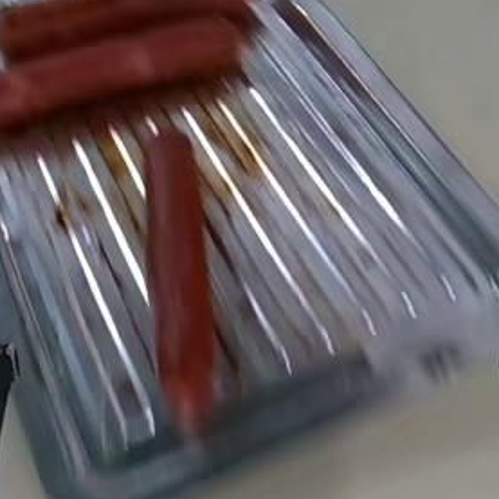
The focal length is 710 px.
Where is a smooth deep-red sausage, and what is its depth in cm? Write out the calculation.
Location: (173, 272)
Edge pixels: (150, 284), (207, 278)
Span in pixels = √((207 - 150)² + (284 - 278)²) = 57 px
Physical span ≈ 1.6 cm
Distance from the camera = focal length · physical span / span in pixels = 710 · 1.6 / 57 = 19.9 cm
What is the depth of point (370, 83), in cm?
25.7
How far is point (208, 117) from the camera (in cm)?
24.8
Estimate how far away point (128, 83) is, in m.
0.244
